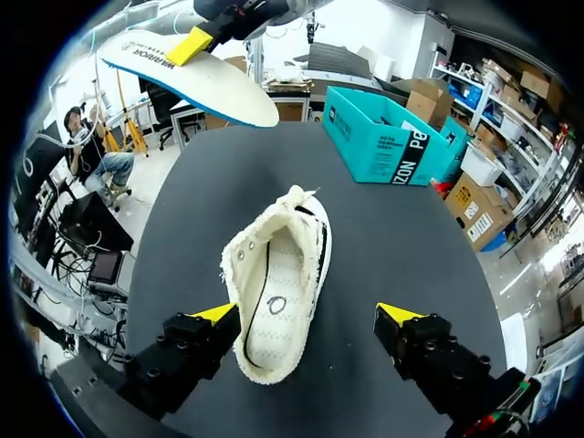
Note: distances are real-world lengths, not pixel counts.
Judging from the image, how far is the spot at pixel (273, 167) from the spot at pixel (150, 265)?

324 millimetres

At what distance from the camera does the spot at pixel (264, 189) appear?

364 millimetres

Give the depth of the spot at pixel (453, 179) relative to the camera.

1252 millimetres

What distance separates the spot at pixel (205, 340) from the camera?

63 millimetres

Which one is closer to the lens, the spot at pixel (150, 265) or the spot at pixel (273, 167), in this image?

the spot at pixel (150, 265)

